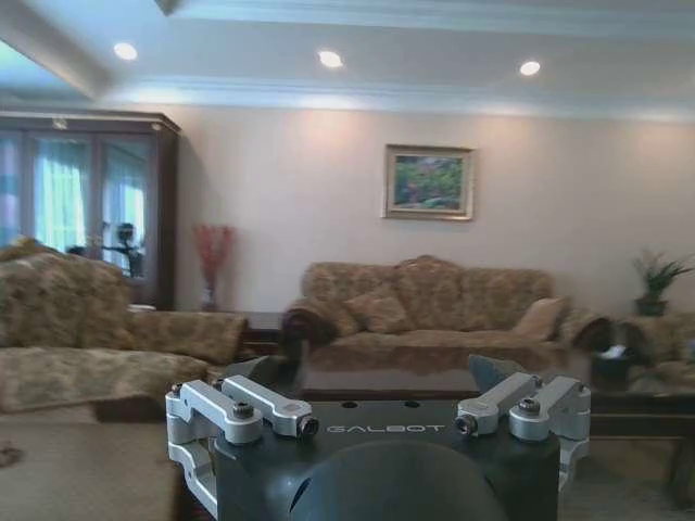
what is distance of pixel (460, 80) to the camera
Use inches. roughly 145.6 inches
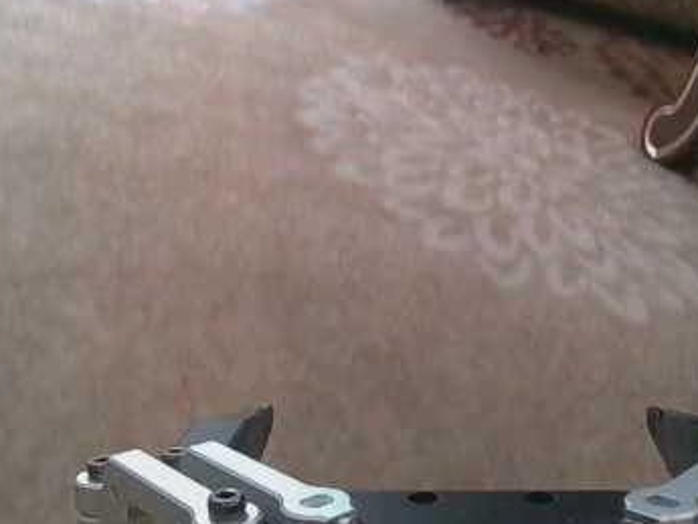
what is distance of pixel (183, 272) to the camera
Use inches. roughly 18.6 inches
